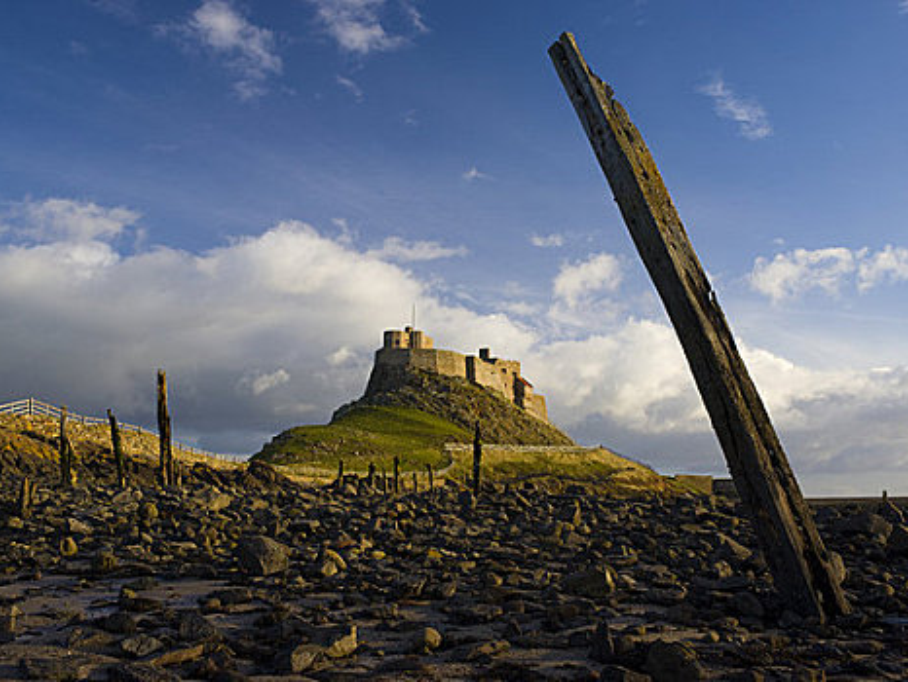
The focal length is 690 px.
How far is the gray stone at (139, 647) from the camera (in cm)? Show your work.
Edges: (121, 651), (161, 640)
Physical size ≈ 28.3 cm
Size in the image = √((161 - 121)² + (651 - 640)²) = 41 px
Distance = focal length × physical size / size in the image = 690 × 28.3 / 41 = 476.3 cm
